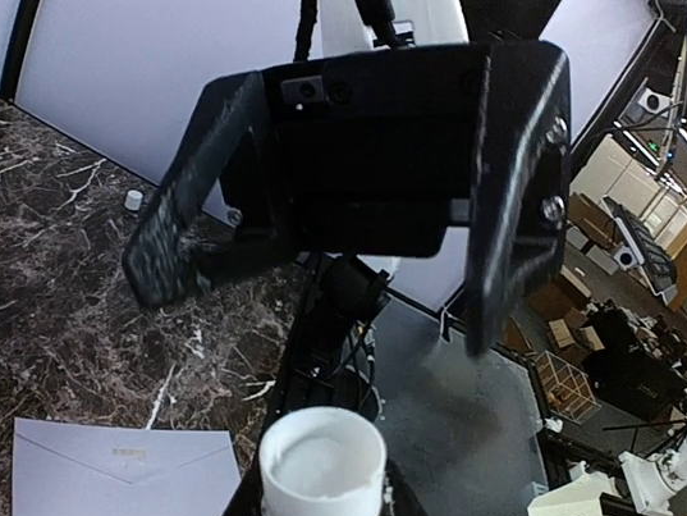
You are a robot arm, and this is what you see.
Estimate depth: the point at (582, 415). 248.0 cm
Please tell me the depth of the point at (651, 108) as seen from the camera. 58.6 cm
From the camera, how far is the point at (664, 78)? 56.9 cm
